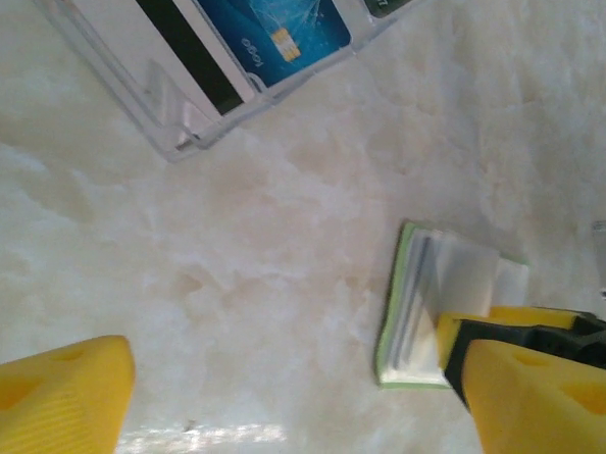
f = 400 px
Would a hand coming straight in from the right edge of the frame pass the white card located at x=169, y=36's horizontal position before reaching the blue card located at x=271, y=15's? no
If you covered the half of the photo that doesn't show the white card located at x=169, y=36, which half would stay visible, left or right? left
